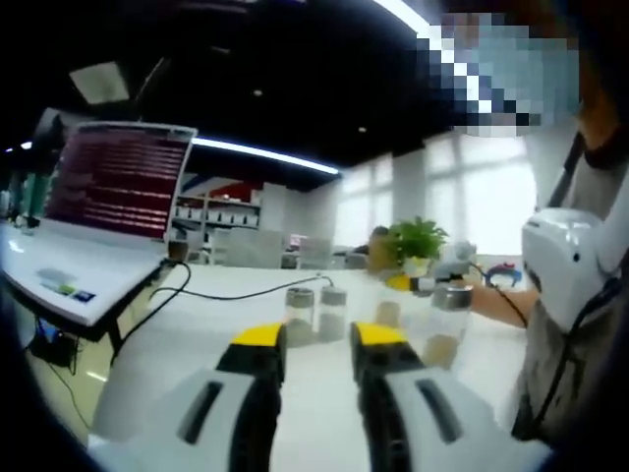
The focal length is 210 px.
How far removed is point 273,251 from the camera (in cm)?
168.9

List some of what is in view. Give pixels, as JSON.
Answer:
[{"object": "laptop", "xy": [93, 221]}]

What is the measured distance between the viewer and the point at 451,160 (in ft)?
7.756

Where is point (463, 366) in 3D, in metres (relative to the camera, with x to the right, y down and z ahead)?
(0.214, 0.197, 0.197)

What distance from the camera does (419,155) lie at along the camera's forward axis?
2888 mm

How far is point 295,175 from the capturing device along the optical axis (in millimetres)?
5427

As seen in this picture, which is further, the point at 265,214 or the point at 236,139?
the point at 265,214

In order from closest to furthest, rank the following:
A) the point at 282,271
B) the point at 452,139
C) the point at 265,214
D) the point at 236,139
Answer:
1. the point at 282,271
2. the point at 452,139
3. the point at 236,139
4. the point at 265,214

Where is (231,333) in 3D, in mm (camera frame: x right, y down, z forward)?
(-149, 172, 297)

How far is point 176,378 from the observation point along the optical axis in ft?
0.464

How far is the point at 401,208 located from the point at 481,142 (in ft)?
5.727

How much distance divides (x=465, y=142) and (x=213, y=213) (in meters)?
5.409

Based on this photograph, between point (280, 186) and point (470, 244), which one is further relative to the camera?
point (280, 186)

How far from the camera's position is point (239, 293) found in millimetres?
553

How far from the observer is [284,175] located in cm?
545.3

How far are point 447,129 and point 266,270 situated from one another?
315.4 centimetres

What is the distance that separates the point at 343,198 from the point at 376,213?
1.169 metres

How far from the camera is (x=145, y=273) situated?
6.63 inches
